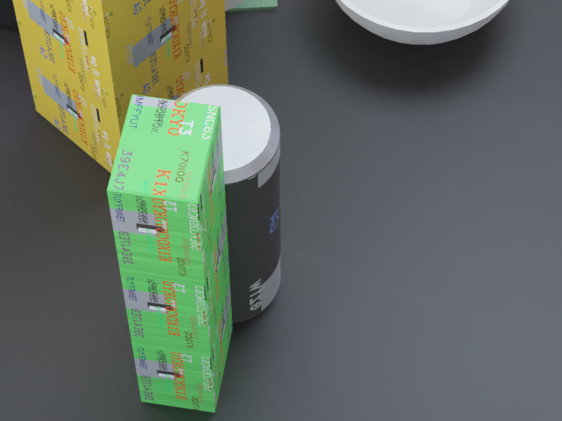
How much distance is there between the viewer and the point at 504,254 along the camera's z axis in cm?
86.9

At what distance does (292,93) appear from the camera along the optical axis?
92.2 cm

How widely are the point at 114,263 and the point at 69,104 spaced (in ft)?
0.276

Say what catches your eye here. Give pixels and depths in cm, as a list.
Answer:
- box (173, 248): 69.5 cm

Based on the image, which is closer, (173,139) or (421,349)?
(173,139)

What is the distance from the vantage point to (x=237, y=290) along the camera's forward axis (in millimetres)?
818

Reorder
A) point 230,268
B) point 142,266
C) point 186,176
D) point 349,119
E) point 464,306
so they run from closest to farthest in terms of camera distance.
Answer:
point 186,176, point 142,266, point 230,268, point 464,306, point 349,119

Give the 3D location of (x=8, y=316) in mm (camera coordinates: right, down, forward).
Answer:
(-135, 52, 851)

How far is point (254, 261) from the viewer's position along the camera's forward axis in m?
0.802

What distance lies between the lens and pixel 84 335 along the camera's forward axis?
2.774 feet

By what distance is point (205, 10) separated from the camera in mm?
837

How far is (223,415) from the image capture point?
2.699 ft

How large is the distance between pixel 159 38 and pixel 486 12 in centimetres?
18.4

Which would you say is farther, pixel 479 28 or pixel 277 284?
pixel 479 28

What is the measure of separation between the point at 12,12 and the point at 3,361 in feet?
0.674

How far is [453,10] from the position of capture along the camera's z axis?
947mm

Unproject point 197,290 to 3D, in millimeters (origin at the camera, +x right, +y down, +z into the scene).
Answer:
(-35, 33, 722)

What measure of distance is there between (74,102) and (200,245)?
203 millimetres
